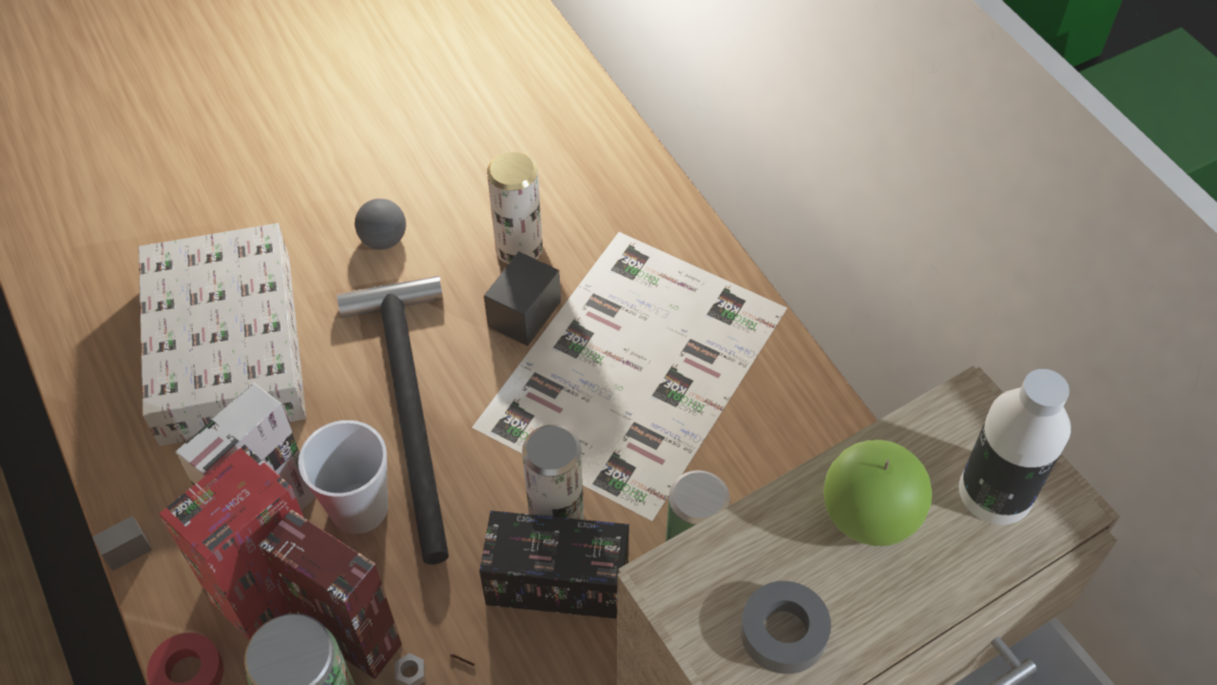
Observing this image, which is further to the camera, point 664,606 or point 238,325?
point 238,325

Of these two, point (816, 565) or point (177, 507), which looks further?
point (177, 507)

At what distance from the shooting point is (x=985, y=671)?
3.963 ft

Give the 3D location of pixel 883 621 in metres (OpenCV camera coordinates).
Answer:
(0.197, 0.200, 0.963)

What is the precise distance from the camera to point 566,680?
3.983 ft

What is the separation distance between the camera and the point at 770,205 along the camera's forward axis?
5.209 feet

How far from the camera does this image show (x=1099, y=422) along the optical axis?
46.00 inches

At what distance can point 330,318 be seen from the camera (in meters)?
1.45

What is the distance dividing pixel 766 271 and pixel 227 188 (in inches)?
25.75

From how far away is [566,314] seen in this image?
1.45 metres

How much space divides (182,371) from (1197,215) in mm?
930

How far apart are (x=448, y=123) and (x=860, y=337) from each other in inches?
21.61

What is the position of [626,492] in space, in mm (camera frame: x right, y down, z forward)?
(17, 147, 1323)

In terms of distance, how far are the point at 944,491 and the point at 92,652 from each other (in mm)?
1502

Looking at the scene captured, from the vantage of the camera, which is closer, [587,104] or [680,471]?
[680,471]

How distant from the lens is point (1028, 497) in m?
0.97

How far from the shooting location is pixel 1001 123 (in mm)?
1120

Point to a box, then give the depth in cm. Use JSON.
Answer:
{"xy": [553, 563], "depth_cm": 119.8}
